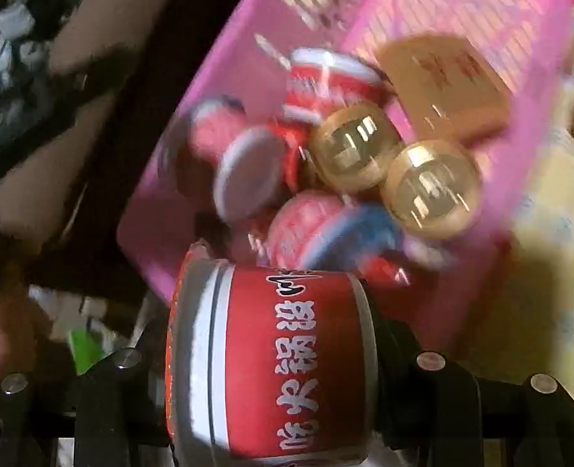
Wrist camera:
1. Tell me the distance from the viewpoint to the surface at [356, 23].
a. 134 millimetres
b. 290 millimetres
b
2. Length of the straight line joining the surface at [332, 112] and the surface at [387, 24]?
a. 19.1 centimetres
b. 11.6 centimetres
b
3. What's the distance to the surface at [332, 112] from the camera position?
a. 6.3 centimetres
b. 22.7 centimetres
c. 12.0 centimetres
b
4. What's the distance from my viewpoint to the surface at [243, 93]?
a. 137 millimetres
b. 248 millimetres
b
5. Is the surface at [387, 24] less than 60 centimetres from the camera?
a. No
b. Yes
b
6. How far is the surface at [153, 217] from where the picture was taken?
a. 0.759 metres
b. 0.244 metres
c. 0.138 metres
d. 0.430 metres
b
